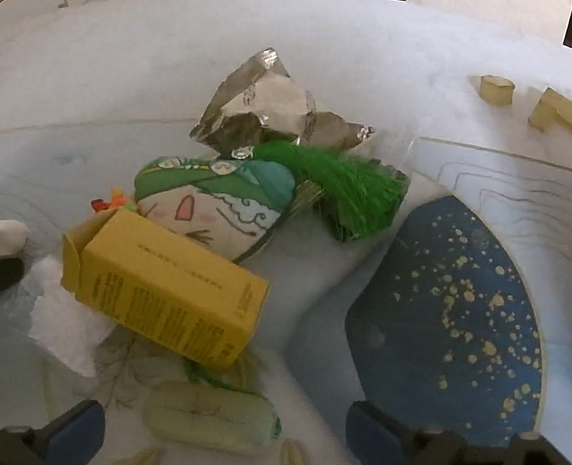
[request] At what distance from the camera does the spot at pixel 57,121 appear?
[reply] 31.9 cm
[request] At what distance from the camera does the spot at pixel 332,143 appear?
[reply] 23.8 cm
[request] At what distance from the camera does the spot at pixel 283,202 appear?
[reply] 20.4 cm
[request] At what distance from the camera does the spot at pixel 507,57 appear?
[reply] 39.8 cm
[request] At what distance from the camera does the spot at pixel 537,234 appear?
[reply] 23.8 cm
